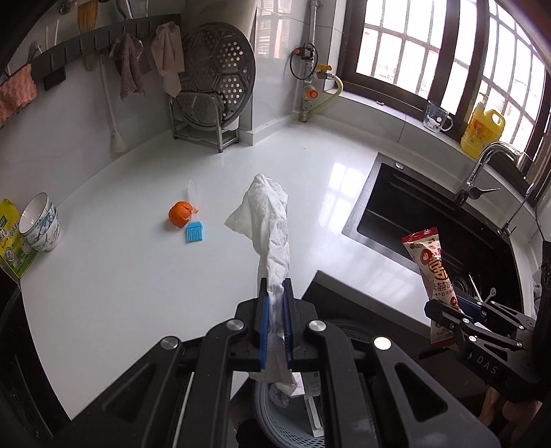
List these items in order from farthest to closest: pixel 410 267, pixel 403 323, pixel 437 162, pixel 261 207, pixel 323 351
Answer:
pixel 437 162 > pixel 410 267 > pixel 403 323 > pixel 261 207 > pixel 323 351

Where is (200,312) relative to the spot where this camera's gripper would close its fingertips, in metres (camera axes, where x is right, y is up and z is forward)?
(-0.103, -0.077, 0.131)

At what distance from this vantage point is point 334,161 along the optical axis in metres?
0.549

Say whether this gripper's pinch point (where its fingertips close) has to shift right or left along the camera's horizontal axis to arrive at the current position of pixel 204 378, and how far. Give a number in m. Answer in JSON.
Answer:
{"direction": "left", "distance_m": 0.020}

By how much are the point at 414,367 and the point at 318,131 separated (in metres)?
0.762

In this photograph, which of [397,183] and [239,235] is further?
[397,183]

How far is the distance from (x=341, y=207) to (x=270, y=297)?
35.6cm

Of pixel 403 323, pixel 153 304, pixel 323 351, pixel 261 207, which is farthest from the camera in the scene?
pixel 403 323

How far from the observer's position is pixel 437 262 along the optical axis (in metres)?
0.155

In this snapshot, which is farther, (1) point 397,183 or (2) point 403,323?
(1) point 397,183

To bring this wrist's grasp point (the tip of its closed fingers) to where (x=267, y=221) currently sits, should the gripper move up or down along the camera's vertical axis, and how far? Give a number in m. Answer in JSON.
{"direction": "up", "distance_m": 0.041}

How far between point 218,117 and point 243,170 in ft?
0.510

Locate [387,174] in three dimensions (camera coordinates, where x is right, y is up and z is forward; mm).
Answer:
(364, 184, 601)

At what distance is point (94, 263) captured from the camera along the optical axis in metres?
0.283

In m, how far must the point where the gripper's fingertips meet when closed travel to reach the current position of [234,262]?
0.200

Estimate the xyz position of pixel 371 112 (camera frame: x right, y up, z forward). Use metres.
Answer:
(0.336, 0.415, 0.602)

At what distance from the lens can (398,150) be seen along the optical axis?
2.035 ft

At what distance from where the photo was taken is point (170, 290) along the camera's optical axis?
0.277 metres

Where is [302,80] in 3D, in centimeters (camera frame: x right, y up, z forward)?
(9.6, 53.2, 60.7)

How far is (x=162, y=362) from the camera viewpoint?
5.0 cm

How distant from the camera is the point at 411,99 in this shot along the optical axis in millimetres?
583

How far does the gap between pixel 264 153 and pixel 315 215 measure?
0.253 metres

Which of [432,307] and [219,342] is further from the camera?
[432,307]

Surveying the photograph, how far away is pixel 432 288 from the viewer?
15.3 centimetres

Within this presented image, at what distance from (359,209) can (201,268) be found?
0.333 m

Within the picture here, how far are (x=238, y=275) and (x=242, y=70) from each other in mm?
431

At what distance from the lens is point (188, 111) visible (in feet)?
1.650
